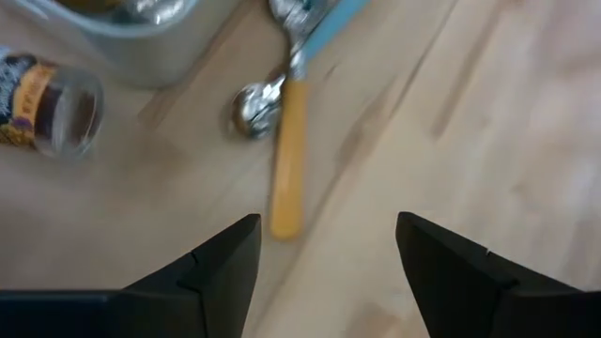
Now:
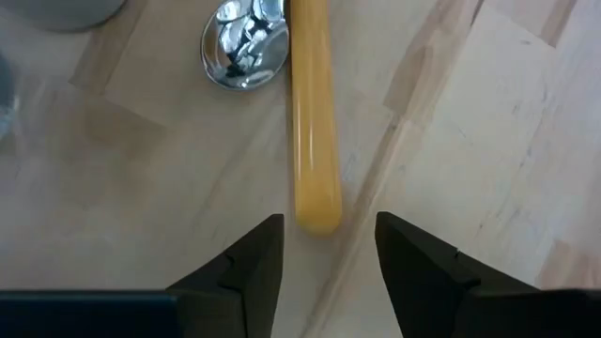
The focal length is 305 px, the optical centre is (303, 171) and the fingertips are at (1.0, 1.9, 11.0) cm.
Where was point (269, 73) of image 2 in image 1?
[266, 133]
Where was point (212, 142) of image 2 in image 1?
[221, 170]
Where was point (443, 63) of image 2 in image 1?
[372, 139]
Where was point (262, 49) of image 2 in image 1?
[266, 118]
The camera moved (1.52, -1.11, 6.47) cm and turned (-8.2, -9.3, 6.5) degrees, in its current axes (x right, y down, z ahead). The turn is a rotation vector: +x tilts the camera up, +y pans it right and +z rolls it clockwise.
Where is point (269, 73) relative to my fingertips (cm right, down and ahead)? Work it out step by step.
In image 1: (266, 133)
Lens distortion: small
With the camera's turn undone = (266, 133) rotated by (8.2, 9.3, -6.5) degrees = (309, 90)
Disparity in x = 309 - 269 = 40 px
Pixels from centre = 309 - 303 = 6 px
Depth = (focal length · move right - pixels from centre · move ahead) / disparity = (305 · 1.52 - 6 · 6.47) / 40 = (463.6 - 38.82) / 40 = 424.78 / 40 = 10.6 cm
Right of the camera = (x - centre x) · depth / focal length = (269 - 303) · 10.6 / 305 = -1.2 cm
Down from the camera = (y - centre y) · depth / focal length = (73 - 171) · 10.6 / 305 = -3.4 cm
Offset = (right, down, depth) - fingertips = (-1.2, -3.4, 10.6) - (1.0, 1.9, 11.0) = (-2.2, -5.3, -0.4) cm
If I closed now, would that point be between the fingertips? no
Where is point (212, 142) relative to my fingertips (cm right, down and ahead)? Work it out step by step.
In image 1: (221, 170)
Lens distortion: small
With the camera's turn undone = (221, 170) rotated by (8.2, 9.3, -6.5) degrees = (270, 133)
Disparity in x = 270 - 212 = 58 px
Pixels from centre = 270 - 303 = -33 px
Depth = (focal length · move right - pixels from centre · move ahead) / disparity = (305 · 1.52 - (-33) · 6.47) / 58 = (463.6 - (-213.51)) / 58 = 677.11 / 58 = 11.7 cm
Right of the camera = (x - centre x) · depth / focal length = (212 - 303) · 11.7 / 305 = -3.5 cm
Down from the camera = (y - centre y) · depth / focal length = (142 - 171) · 11.7 / 305 = -1.1 cm
Offset = (right, down, depth) - fingertips = (-3.5, -1.1, 11.7) - (1.0, 1.9, 11.0) = (-4.5, -3.0, 0.7) cm
If I closed now, would that point be between the fingertips? no
